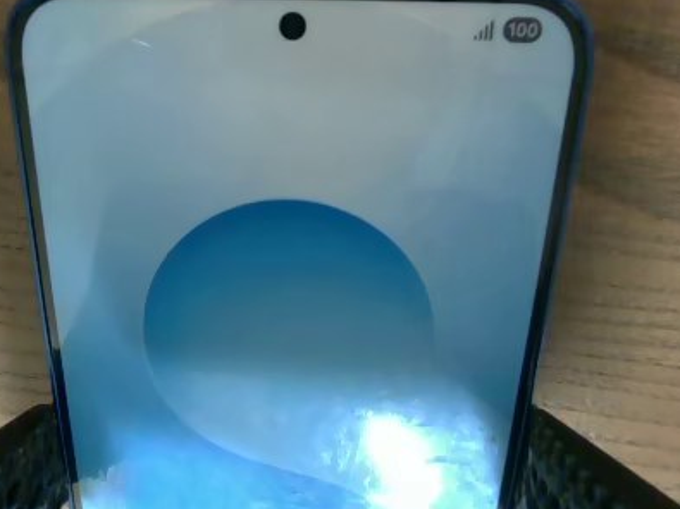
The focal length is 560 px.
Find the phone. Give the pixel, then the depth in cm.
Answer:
(291, 275), 7.9 cm

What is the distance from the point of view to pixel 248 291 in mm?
80

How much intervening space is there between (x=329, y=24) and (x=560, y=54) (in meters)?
0.029

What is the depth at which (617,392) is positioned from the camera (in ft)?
0.340

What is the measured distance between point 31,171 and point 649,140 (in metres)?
0.090

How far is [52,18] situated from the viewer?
0.214 feet

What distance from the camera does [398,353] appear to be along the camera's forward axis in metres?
0.085

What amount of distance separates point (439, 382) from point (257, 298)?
3.1cm

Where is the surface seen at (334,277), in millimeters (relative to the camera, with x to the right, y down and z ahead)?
(-1, 3, 80)

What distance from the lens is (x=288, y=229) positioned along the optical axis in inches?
3.03

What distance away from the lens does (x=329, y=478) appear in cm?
9.2

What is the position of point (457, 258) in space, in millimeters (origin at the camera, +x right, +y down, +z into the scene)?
(16, 1, 80)

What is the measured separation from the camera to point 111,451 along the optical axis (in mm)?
89

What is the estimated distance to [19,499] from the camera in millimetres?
79

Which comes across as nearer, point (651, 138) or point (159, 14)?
point (159, 14)

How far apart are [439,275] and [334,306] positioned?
0.61 inches

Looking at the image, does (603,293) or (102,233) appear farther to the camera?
(603,293)
